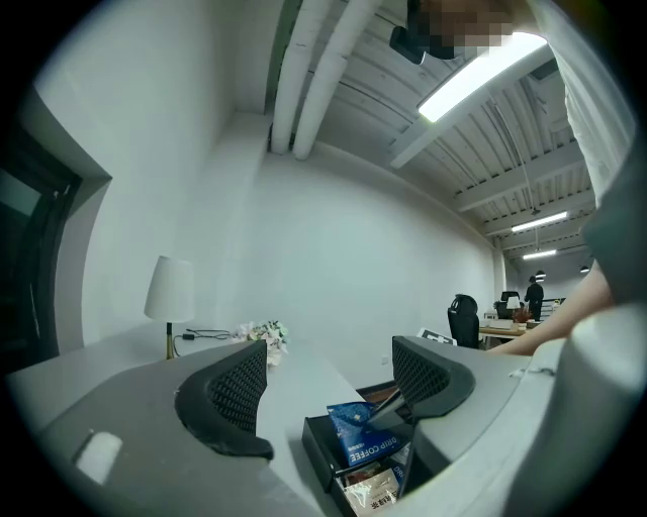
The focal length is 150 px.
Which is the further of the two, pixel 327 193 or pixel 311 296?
pixel 327 193

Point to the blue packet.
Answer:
(363, 431)

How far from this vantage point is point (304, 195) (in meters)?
1.28

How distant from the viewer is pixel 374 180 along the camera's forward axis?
1.54m

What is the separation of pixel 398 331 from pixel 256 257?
59.97 inches

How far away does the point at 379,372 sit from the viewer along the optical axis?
1.28 meters

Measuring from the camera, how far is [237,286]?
3.382 feet

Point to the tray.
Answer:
[315, 450]

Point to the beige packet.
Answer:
(371, 492)

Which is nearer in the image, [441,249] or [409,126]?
[409,126]

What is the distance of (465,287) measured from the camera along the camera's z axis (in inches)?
75.09

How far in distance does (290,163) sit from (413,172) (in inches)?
61.67

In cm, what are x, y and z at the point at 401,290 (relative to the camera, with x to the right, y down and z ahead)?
(79.5, 32.3, 146.4)

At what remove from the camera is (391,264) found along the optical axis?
1462mm

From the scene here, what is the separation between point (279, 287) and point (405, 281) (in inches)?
49.51

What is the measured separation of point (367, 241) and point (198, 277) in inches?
53.59

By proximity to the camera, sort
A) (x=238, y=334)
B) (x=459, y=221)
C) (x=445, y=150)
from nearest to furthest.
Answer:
(x=238, y=334) < (x=445, y=150) < (x=459, y=221)

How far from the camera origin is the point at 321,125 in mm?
1314

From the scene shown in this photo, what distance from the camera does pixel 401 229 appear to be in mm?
1564

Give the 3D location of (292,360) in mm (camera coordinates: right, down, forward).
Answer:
(-147, 465, 611)
